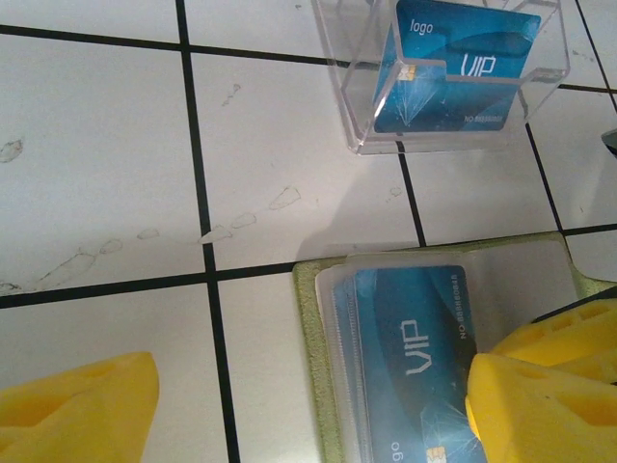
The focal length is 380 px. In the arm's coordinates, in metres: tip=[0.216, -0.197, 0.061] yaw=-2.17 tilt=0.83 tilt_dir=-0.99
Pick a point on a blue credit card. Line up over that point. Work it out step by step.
Blue credit card: at (480, 42)
Where the gripper would land: (256, 365)
Gap right in the picture ≈ 0.090 m
Gap up in the picture ≈ 0.141 m
Picture right, in the arm's axes = (cos(yaw), sin(yaw)) = (cos(-2.17), sin(-2.17)) = (-0.564, -0.826)
Picture up, in the arm's axes = (-sin(yaw), cos(yaw)) = (0.826, -0.564)
Move = gap right × picture right + gap up × picture up = 0.090 × (-0.564, -0.826) + 0.141 × (0.826, -0.564) = (0.066, -0.154) m
New position = tip + move = (0.216, -0.197) + (0.066, -0.154) = (0.282, -0.351) m
Distance to move = √(0.066² + (-0.154)²) = 0.168 m
Lined up to begin with (within 0.02 m)? 0.168 ≥ 0.02, so no
